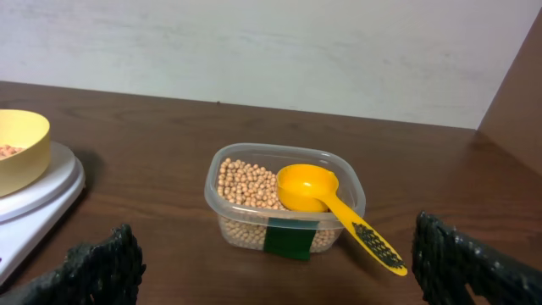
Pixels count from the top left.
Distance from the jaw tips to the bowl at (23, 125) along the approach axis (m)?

0.217 meters

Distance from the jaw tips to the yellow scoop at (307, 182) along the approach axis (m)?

0.187 meters

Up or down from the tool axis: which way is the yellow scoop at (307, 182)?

Down

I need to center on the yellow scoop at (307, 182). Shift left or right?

Right

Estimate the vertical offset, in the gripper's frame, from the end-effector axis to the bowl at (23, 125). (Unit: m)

Down: 0.031 meters

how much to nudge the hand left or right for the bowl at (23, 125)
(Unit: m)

Left: 0.278 meters

